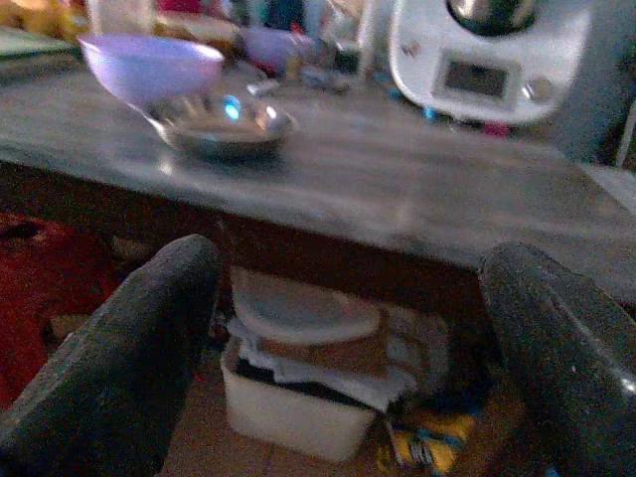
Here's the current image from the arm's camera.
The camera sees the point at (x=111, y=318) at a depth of 0.064 metres.
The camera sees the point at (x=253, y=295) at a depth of 0.823 metres.
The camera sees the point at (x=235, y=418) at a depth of 0.840 metres.
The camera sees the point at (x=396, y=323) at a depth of 0.858 metres.
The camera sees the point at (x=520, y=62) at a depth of 0.622 metres.
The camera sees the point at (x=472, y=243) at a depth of 0.306 metres.
